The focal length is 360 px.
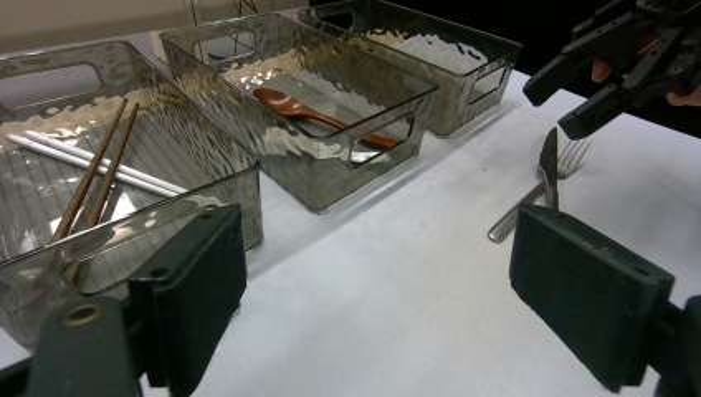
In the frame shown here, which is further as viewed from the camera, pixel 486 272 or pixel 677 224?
pixel 677 224

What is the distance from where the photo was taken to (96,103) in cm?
37.2

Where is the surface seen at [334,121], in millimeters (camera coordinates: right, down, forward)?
(-17, -84, 392)

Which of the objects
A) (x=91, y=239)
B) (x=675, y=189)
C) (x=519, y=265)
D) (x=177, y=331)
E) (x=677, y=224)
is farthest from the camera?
(x=675, y=189)

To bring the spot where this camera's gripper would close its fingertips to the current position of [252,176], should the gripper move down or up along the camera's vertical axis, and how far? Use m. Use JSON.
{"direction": "up", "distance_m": 0.022}

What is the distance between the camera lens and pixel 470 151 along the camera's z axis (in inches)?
15.62

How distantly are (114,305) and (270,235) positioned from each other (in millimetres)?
224

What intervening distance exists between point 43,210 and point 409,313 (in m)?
0.292

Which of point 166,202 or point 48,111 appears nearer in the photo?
point 166,202

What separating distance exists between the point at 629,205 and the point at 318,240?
0.308 meters

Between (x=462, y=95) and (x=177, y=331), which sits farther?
(x=462, y=95)

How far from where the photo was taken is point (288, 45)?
475 millimetres

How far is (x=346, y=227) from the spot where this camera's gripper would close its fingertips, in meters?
0.186

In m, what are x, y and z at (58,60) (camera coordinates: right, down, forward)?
(-0.270, -0.128, 0.329)

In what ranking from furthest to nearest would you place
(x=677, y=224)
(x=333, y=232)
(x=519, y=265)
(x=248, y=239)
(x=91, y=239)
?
1. (x=677, y=224)
2. (x=333, y=232)
3. (x=248, y=239)
4. (x=91, y=239)
5. (x=519, y=265)

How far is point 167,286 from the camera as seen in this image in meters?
0.063

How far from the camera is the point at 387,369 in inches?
8.49

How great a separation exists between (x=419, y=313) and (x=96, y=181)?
0.946ft

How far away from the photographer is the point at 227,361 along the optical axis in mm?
211

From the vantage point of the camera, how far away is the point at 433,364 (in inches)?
8.68

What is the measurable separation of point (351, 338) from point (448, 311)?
72 millimetres

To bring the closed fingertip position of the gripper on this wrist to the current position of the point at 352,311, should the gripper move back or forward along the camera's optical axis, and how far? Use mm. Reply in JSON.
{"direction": "forward", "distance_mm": 129}

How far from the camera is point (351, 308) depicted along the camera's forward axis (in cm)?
24.4

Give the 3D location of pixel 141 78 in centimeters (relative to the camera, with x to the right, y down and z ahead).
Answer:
(-21.7, -12.5, 36.9)

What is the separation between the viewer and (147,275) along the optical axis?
0.064 metres

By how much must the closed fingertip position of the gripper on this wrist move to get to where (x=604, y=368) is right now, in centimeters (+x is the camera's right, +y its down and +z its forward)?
(4.0, 2.5, -4.5)

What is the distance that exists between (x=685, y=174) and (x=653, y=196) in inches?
2.93
